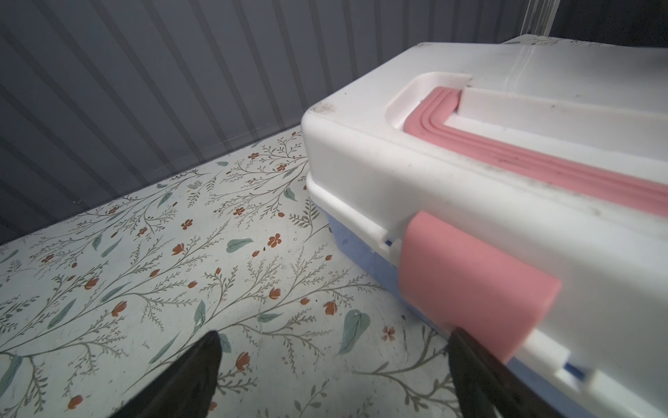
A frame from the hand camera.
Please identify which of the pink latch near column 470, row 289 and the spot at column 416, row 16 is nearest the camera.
The pink latch near column 470, row 289

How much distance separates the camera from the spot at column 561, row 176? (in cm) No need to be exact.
8 cm

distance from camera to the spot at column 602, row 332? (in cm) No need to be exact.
7 cm

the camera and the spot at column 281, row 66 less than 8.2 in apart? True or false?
False

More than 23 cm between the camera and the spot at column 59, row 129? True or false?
True

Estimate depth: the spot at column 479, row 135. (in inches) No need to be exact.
4 in

